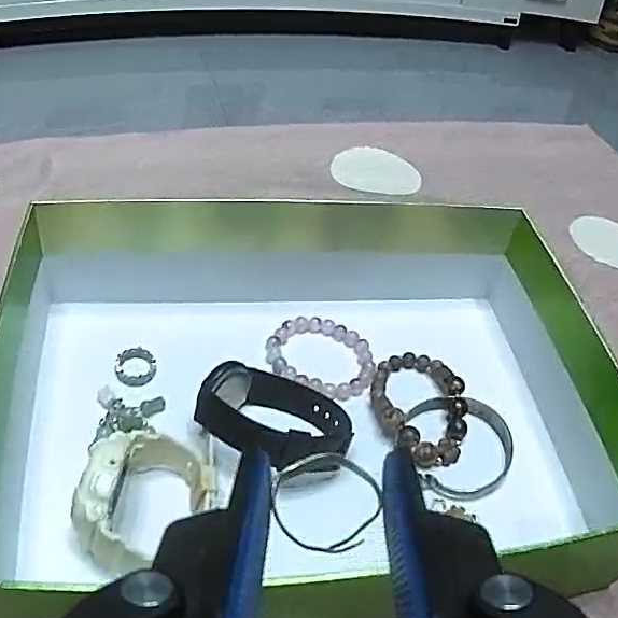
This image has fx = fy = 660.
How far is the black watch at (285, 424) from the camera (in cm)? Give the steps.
True span: about 7.1 cm
Edges: (200, 386), (344, 452)
Span in the image = sqrt((344 - 200)^2 + (452 - 386)^2) = 158 px
Distance = focal length * true span / span in the image = 660 * 7.1 / 158 = 29.7 cm
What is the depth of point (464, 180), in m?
0.528
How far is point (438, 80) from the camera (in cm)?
178.4
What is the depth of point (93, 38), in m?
1.687
